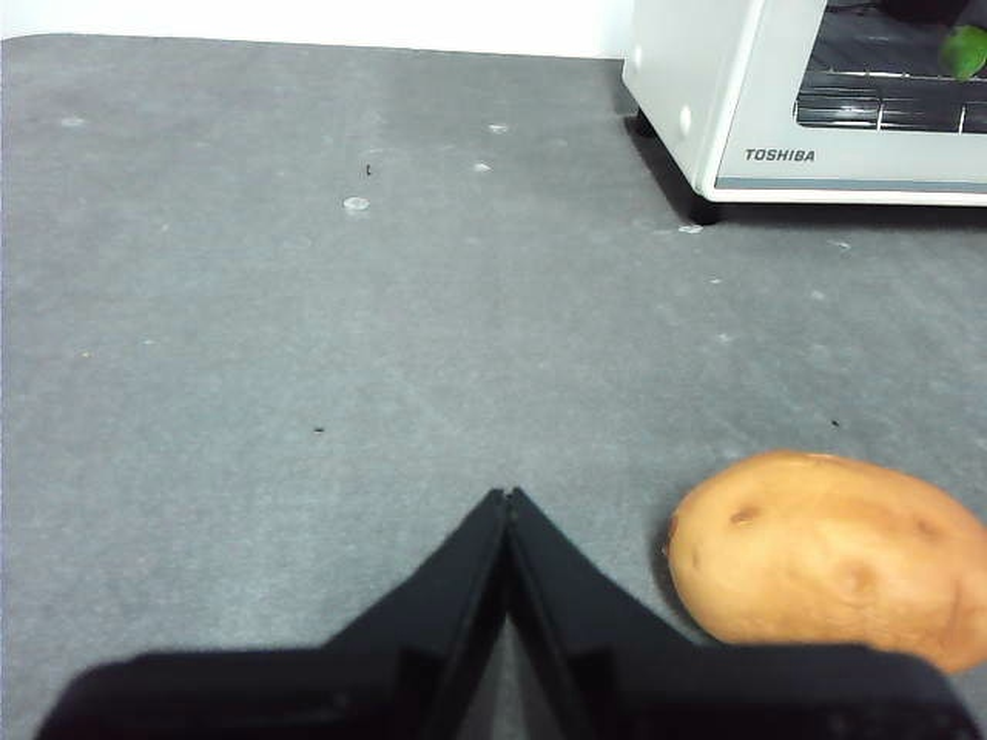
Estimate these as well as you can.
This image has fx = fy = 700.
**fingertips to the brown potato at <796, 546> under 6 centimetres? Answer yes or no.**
No.

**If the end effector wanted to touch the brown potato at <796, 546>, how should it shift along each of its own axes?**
Right: 7.7 centimetres, down: 3.9 centimetres, forward: 5.4 centimetres.

